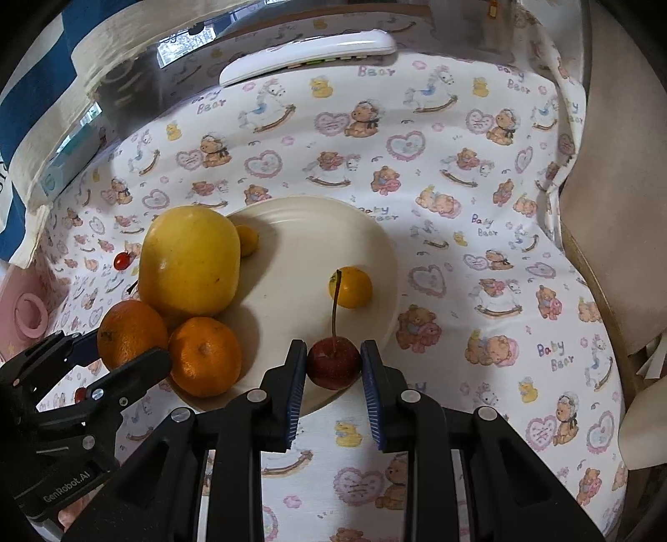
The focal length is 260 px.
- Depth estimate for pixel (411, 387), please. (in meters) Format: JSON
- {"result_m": 0.142}
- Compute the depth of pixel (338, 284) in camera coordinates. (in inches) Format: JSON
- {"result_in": 6.3}
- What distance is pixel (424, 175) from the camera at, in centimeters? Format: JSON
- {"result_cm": 22.7}
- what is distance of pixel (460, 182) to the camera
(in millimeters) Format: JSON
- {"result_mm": 222}
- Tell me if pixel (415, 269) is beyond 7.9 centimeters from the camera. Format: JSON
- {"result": true}
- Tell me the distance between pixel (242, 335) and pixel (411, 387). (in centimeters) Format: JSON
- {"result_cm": 12.3}
